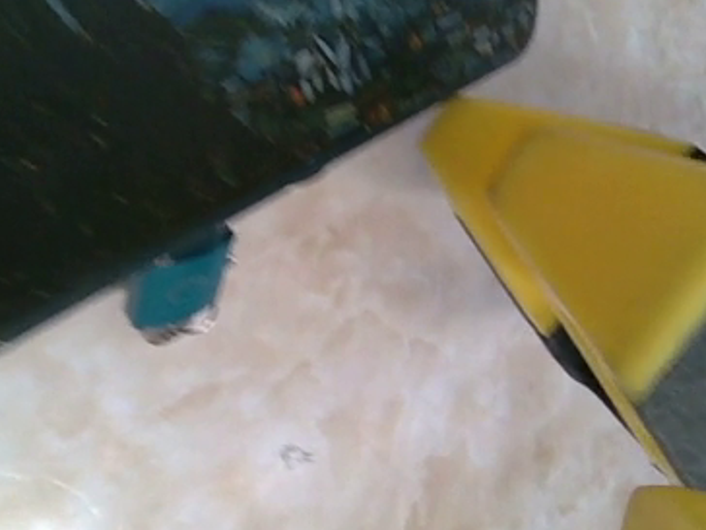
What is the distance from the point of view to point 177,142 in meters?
0.112

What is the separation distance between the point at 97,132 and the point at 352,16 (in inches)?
2.23

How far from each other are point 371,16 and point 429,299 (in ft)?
0.539

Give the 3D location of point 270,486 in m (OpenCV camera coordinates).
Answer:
(-0.026, 0.069, 0.238)

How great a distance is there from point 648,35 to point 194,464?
0.349 meters

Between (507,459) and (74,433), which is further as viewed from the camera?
(507,459)

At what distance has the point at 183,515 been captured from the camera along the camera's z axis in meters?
0.213

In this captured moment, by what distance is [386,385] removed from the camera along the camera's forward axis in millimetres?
278

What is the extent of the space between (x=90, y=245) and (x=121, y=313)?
9.4 centimetres

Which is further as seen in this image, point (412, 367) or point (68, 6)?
point (412, 367)

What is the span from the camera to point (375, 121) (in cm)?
14.6

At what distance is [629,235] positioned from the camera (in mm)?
113

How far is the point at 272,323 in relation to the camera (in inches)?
9.18

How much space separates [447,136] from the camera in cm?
17.0

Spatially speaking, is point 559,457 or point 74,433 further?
point 559,457

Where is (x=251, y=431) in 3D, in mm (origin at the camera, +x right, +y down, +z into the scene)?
(-31, 50, 230)

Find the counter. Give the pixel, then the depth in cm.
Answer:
(330, 449), 25.8 cm

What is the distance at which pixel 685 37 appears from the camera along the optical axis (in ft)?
1.544
